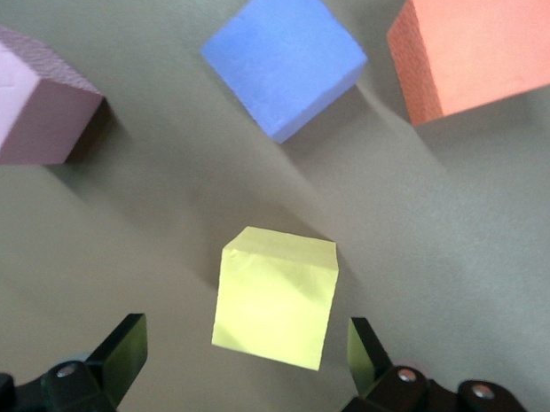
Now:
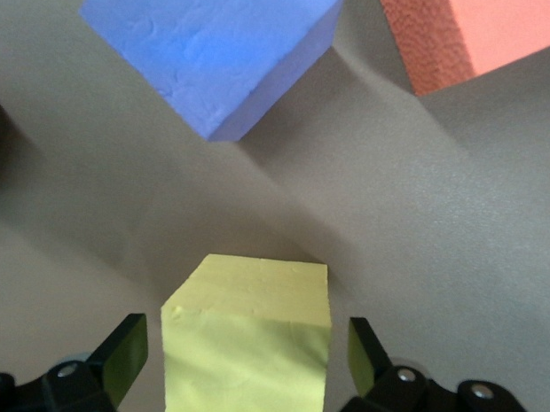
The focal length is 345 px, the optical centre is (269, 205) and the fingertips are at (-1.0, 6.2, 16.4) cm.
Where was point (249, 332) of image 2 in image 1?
[282, 271]
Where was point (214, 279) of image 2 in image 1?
[255, 239]
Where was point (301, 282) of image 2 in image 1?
[316, 248]
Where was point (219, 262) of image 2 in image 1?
[256, 231]
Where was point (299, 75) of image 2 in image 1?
[331, 102]
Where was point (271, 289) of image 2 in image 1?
[295, 249]
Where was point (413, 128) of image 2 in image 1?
[408, 147]
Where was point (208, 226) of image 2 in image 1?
[249, 205]
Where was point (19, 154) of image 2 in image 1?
[113, 137]
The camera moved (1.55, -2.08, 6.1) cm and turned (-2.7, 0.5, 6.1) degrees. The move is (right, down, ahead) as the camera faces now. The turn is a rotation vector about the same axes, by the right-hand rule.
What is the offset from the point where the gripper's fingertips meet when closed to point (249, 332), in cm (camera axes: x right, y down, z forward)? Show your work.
In image 1: (282, 271)
Lens distortion: small
Without the rotation = (282, 271) rotated by (2.7, -0.5, -6.1) degrees = (285, 253)
Parallax in y = 253 - 332 = -79 px
Pixels from centre = 253 - 205 = 48 px
Depth = (focal length * move down - pixels from centre * move ahead) / parallax = (345 * (-2.08) - 48 * 6.1) / (-79) = (-717.6 - 292.8) / (-79) = -1010.4 / (-79) = 12.8 cm
Right of the camera = (x - centre x) * depth / focal length = (249 - 269) * 12.8 / 345 = -0.7 cm
Down from the camera = (y - centre y) * depth / focal length = (332 - 205) * 12.8 / 345 = 4.7 cm
Offset = (right, down, depth) - fingertips = (-0.7, 4.7, 12.8) - (-1.0, 6.2, 16.4) = (0.3, -1.5, -3.6) cm
Would closing now pinch that exact spot? maybe
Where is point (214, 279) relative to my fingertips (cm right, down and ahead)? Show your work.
In image 1: (255, 239)
Lens distortion: small
Without the rotation = (255, 239) rotated by (2.7, -0.5, -6.1) degrees = (255, 224)
Parallax in y = 224 - 279 = -55 px
Pixels from centre = 224 - 205 = 19 px
Depth = (focal length * move down - pixels from centre * move ahead) / parallax = (345 * (-2.08) - 19 * 6.1) / (-55) = (-717.6 - 115.9) / (-55) = -833.5 / (-55) = 15.2 cm
Right of the camera = (x - centre x) * depth / focal length = (214 - 269) * 15.2 / 345 = -2.4 cm
Down from the camera = (y - centre y) * depth / focal length = (279 - 205) * 15.2 / 345 = 3.3 cm
Offset = (right, down, depth) - fingertips = (-2.4, 3.3, 15.2) - (-1.0, 6.2, 16.4) = (-1.4, -2.9, -1.2) cm
Would closing now pinch that exact spot? no
